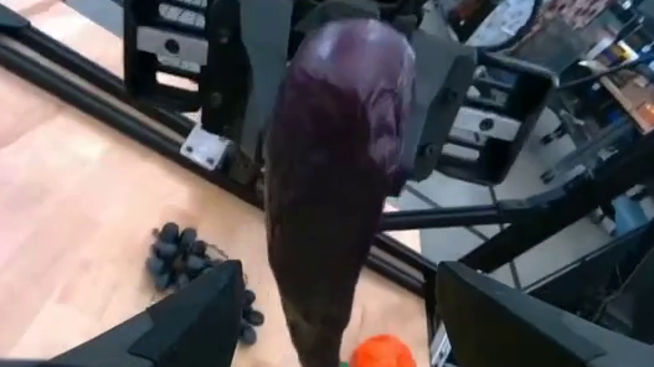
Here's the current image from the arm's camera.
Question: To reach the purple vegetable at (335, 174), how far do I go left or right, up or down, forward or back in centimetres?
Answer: 0.2 cm left / 3.2 cm up / 0.6 cm back.

